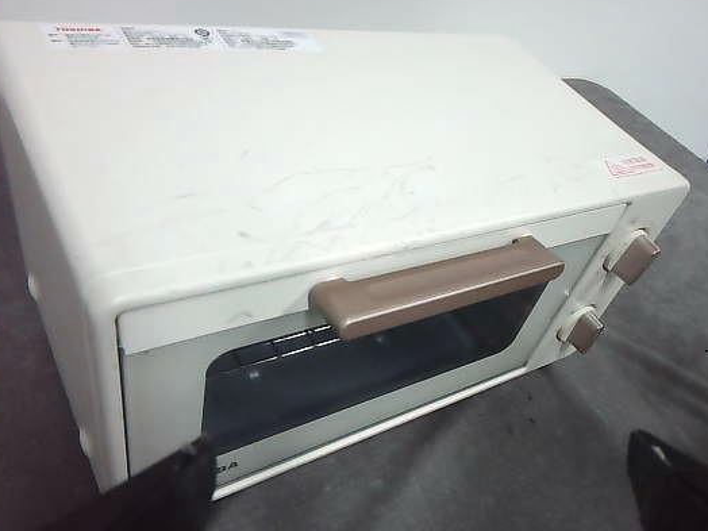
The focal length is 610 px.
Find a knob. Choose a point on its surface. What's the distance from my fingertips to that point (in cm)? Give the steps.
Where the fingertips would meet: pixel (428, 452), depth ~ 12.3 cm
Knob: pixel (627, 262), depth ~ 41.6 cm
Ahead = object depth - fingertip depth = 41.6 - 12.3 = 29.3 cm
Right of the fingertips ~ 13.7 cm
Down from the fingertips ~ -5.8 cm
Straight-line distance = sqrt(ahead**2 + right**2 + down**2) = sqrt(29.3**2 + 13.7**2 + (-5.8)**2) = 32.9 cm
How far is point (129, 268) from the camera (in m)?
0.220
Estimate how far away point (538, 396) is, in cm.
51.7
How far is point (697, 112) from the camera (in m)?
1.382
